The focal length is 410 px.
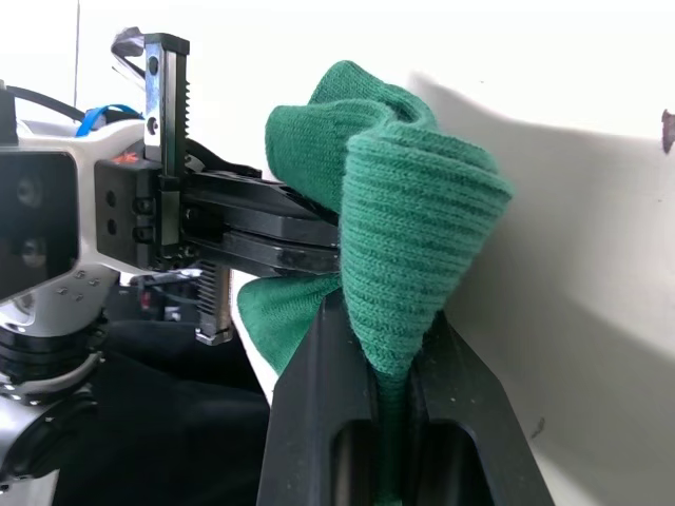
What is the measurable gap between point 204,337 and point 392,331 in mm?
143

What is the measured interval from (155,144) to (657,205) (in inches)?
5.43

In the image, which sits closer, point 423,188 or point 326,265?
point 423,188

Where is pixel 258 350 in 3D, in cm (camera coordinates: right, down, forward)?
(-2.4, 3.0, 12.5)

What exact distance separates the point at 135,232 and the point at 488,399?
0.125 metres

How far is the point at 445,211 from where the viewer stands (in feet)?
0.195

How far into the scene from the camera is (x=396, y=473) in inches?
2.60

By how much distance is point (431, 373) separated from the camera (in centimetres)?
6.0

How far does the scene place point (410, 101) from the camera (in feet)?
0.315

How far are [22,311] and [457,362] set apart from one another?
0.246 metres

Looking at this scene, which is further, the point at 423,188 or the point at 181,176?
the point at 181,176

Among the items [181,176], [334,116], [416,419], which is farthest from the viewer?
[181,176]

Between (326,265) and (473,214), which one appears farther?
(326,265)

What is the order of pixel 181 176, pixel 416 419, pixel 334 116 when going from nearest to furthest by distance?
pixel 416 419 → pixel 334 116 → pixel 181 176

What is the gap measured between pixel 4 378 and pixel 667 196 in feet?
1.049

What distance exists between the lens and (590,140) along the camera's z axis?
8.5 centimetres

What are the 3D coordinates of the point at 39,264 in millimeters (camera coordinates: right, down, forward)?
(-98, 4, 133)

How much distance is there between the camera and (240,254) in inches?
5.27

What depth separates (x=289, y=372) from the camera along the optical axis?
0.063 meters

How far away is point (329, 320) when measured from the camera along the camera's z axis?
69 millimetres

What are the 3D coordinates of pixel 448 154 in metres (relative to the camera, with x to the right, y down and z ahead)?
(0.016, -0.014, 0.060)

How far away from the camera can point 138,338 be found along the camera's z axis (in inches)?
30.28

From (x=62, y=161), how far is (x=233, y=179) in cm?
5.7
